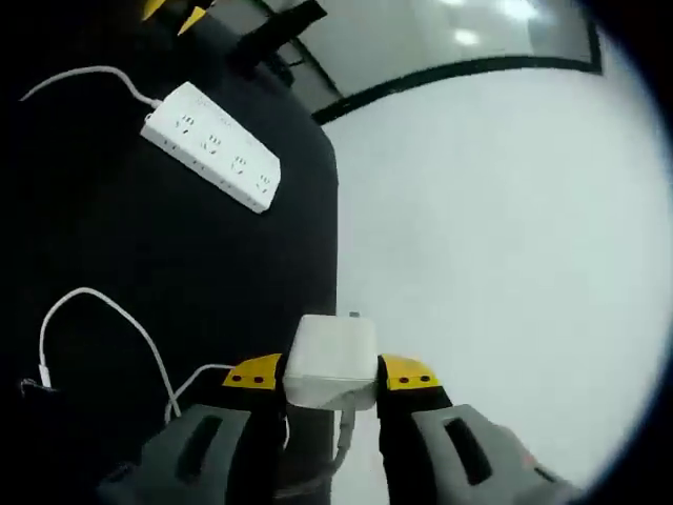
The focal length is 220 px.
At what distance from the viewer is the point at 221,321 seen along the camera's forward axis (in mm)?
215

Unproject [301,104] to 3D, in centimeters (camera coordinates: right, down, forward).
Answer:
(-9.3, -40.5, 50.5)

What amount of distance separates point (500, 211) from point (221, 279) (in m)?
0.478

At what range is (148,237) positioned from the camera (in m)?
0.156

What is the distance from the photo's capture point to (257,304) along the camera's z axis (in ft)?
0.886

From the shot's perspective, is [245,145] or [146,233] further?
[245,145]

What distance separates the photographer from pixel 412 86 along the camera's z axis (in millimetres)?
622

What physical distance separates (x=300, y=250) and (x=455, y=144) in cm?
45.8

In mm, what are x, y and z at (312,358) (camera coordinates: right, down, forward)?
(-10, 48, 94)

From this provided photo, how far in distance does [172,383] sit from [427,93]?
950 millimetres

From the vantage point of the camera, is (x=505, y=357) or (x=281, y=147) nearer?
(x=505, y=357)

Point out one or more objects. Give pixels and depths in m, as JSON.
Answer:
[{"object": "white charger", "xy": [330, 361], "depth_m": 0.092}]

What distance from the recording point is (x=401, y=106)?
0.617 metres

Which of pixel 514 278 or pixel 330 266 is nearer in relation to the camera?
pixel 514 278

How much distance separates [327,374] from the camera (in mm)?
86

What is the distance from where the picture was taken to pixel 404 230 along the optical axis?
1.448 ft

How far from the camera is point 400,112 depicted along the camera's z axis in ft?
1.986

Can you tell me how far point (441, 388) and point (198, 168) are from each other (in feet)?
0.930
